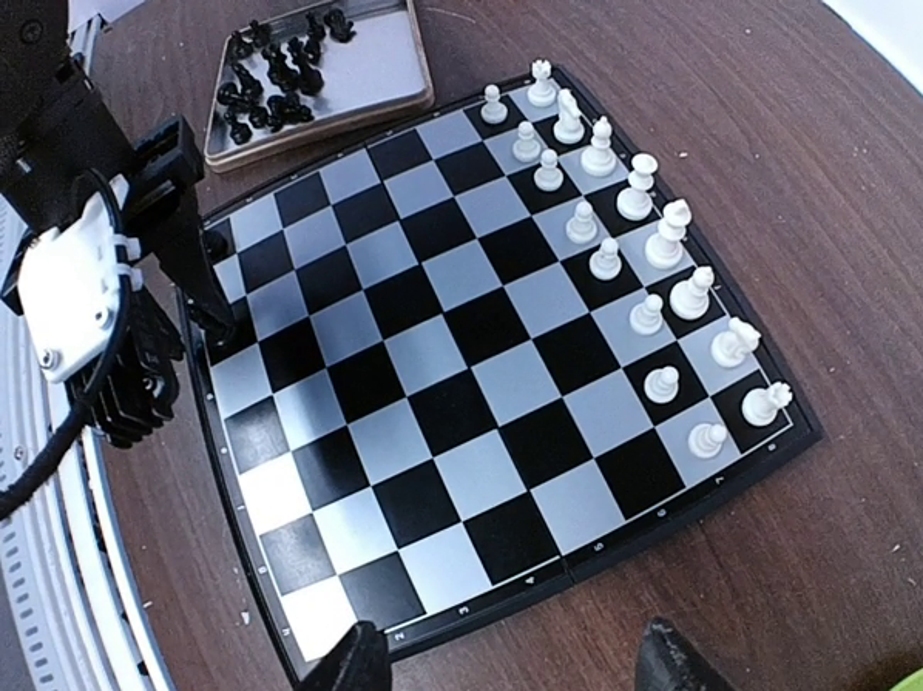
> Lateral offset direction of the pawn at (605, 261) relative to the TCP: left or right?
Right.
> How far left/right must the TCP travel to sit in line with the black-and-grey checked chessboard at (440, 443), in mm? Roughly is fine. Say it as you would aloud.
Thirty millimetres left.
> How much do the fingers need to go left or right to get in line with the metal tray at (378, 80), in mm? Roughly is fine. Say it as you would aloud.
Ninety-three millimetres left.
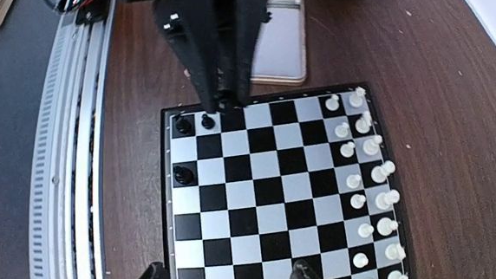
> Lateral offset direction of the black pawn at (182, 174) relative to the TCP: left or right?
Left.
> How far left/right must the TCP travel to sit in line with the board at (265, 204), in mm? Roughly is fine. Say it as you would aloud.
Forty-five millimetres right.
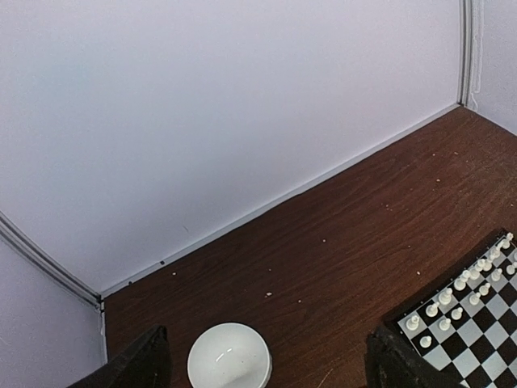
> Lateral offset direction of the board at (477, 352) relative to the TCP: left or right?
Right.
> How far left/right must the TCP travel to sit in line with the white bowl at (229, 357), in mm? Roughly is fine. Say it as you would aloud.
Fifty-seven millimetres left.
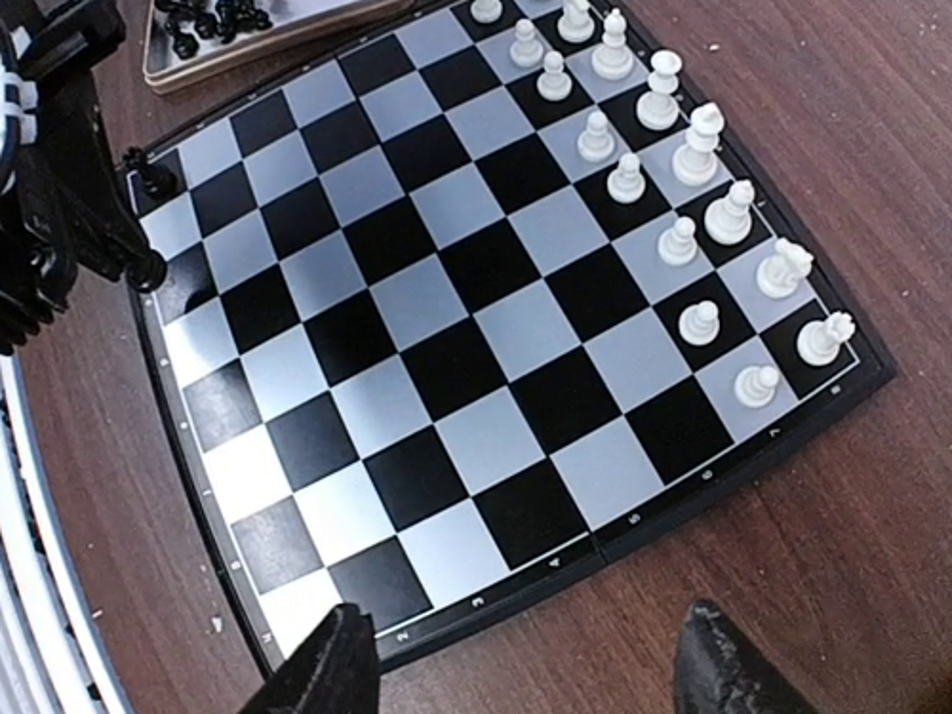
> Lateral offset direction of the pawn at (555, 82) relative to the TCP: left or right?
Right.
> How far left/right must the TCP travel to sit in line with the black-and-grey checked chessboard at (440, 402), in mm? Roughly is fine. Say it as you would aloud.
Thirty millimetres left.
